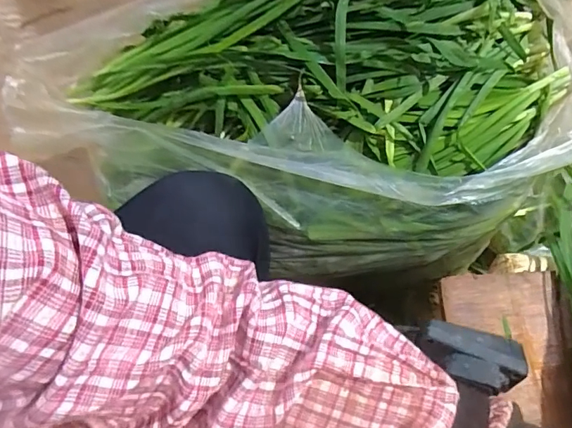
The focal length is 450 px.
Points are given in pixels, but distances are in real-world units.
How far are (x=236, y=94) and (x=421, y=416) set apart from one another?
1.273 feet

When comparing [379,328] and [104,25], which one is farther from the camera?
[104,25]

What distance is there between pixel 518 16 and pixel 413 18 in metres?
0.114

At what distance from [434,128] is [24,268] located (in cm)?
38.3

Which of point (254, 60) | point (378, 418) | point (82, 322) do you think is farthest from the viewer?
point (254, 60)

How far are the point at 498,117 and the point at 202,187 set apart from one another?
0.307 metres

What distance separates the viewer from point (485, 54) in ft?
1.527

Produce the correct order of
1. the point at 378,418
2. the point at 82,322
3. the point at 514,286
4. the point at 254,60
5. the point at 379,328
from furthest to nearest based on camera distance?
the point at 254,60, the point at 514,286, the point at 379,328, the point at 378,418, the point at 82,322

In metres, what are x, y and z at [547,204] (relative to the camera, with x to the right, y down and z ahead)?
(0.450, -0.017, 0.722)

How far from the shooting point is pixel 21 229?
193 mm

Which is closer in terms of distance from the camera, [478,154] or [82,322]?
[82,322]

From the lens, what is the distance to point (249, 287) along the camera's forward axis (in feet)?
0.841

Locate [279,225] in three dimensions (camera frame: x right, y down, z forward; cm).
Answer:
(-0.5, 1.3, 49.1)

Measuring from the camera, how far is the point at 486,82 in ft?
1.497

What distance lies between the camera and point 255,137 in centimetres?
49.9

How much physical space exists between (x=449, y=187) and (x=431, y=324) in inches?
7.14

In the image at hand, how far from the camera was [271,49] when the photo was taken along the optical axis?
514 mm

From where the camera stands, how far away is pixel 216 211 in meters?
0.446

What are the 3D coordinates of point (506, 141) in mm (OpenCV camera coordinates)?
(236, -78, 457)

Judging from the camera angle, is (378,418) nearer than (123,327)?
No

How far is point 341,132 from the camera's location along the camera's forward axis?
49.0cm

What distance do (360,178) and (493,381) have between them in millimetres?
239

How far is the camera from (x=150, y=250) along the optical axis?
0.249 metres
